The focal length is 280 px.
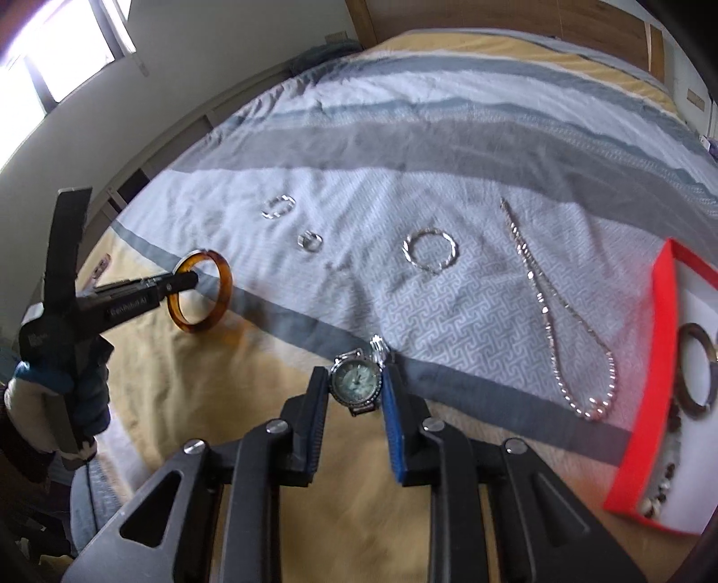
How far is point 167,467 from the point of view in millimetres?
50

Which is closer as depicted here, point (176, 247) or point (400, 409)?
point (400, 409)

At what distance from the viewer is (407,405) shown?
0.287ft

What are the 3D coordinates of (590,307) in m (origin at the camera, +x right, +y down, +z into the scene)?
(0.159, 0.004, 0.136)

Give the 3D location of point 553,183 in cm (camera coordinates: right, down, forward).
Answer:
(19.3, -11.6, 19.8)

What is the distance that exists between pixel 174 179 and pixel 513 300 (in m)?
0.66

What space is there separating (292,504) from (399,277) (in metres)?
0.16

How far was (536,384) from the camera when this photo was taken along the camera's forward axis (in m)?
0.12

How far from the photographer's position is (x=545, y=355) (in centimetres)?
13.2

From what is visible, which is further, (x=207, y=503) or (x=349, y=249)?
(x=349, y=249)

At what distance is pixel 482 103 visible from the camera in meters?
0.33

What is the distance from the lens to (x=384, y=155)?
0.957 feet

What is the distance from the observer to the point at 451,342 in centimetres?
15.4

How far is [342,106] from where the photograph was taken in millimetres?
464

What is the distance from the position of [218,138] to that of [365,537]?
2.688 feet

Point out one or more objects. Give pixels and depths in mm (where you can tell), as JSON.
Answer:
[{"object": "silver watch", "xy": [356, 380], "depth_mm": 113}, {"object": "long chain necklace", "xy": [552, 323]}, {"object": "dark bangle", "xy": [693, 372]}, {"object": "twisted silver bangle", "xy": [430, 250]}, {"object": "red box", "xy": [646, 403]}, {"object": "ring", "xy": [310, 239]}]

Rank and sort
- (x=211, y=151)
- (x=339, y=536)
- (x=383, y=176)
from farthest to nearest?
1. (x=211, y=151)
2. (x=383, y=176)
3. (x=339, y=536)

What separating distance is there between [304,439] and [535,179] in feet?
0.93
